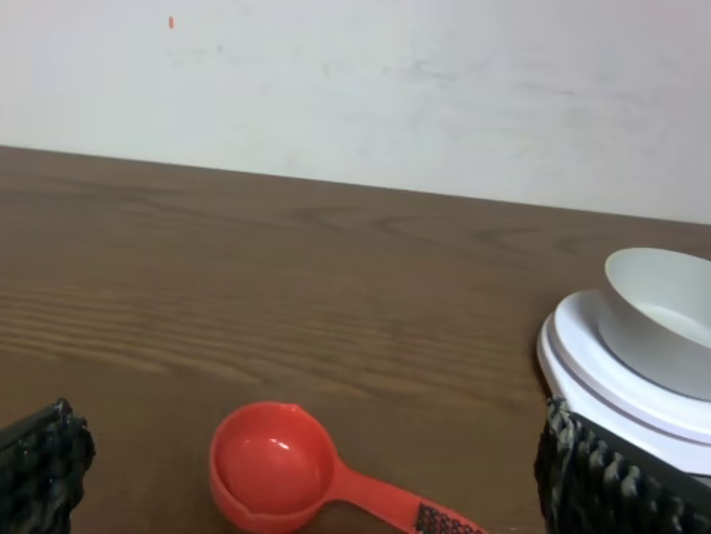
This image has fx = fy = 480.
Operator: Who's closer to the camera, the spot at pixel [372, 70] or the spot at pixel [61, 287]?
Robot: spot at pixel [61, 287]
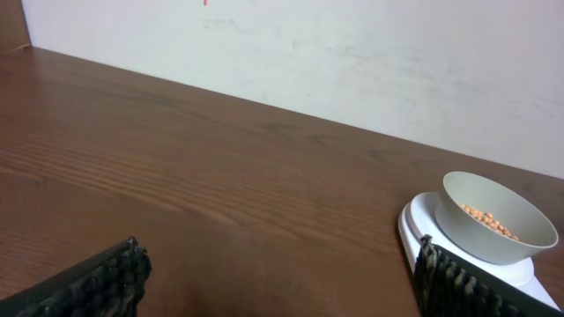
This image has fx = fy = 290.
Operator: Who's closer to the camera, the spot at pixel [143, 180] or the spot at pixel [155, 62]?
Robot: spot at pixel [143, 180]
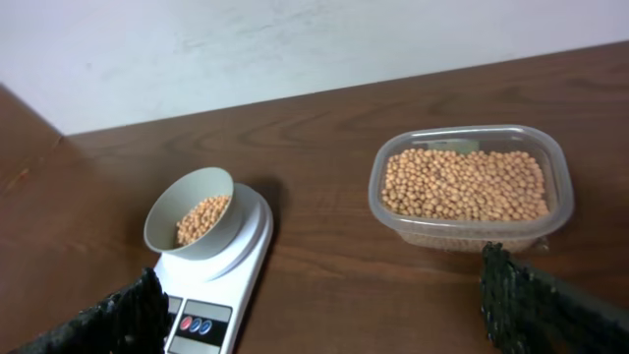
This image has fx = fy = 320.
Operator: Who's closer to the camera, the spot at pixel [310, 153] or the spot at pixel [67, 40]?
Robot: spot at pixel [310, 153]
